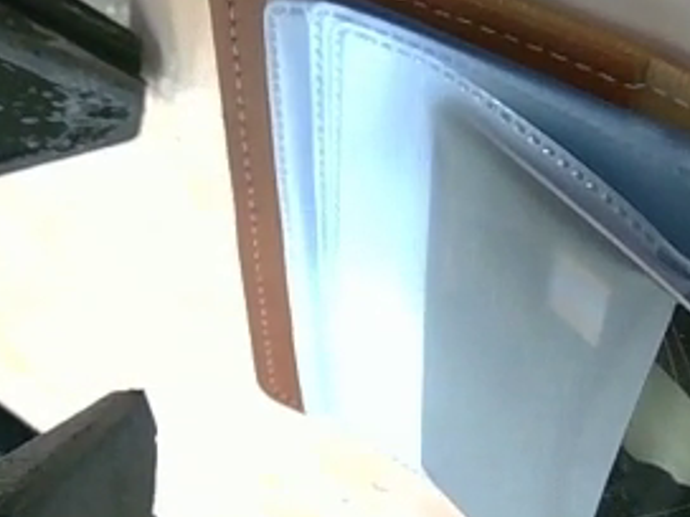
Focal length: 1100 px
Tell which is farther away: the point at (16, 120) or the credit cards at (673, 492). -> point at (16, 120)
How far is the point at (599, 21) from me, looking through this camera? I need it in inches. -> 4.7
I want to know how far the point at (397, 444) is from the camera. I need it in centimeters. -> 18.6
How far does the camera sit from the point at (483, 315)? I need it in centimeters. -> 14.0
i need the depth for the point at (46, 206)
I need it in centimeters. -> 22.9
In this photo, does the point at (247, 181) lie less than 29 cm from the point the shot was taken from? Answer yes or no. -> Yes.
